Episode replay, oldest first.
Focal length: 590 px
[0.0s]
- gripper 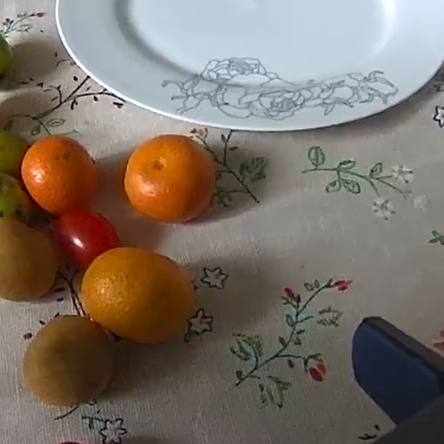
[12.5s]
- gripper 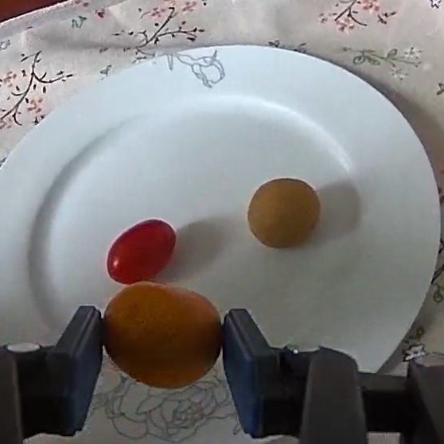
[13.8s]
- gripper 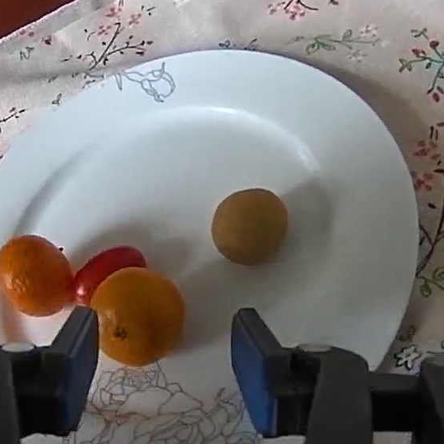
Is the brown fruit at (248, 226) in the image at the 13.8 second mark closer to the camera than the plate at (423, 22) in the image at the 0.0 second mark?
yep
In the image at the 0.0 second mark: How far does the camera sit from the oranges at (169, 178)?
8 in
